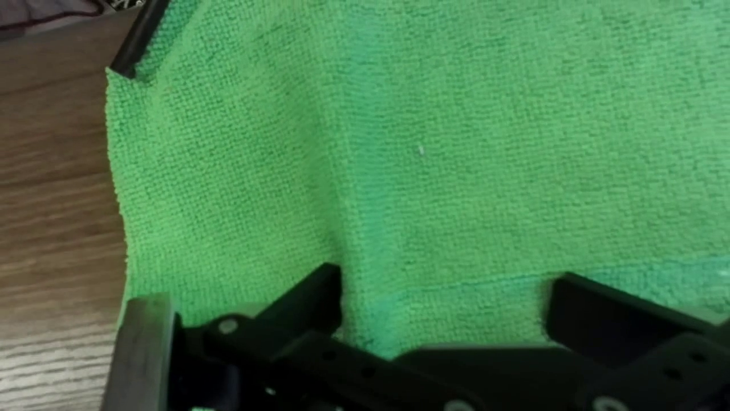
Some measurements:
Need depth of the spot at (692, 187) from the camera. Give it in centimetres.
It's 12.7 cm away.
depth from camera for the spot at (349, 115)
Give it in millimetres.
Approximately 136 mm.
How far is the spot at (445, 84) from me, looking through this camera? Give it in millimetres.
I'd estimate 139 mm.
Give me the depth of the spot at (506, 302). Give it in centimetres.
13.4 cm.
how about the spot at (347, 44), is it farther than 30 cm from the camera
No.
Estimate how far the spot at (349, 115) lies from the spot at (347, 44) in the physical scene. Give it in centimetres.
That's roughly 2.3 cm.
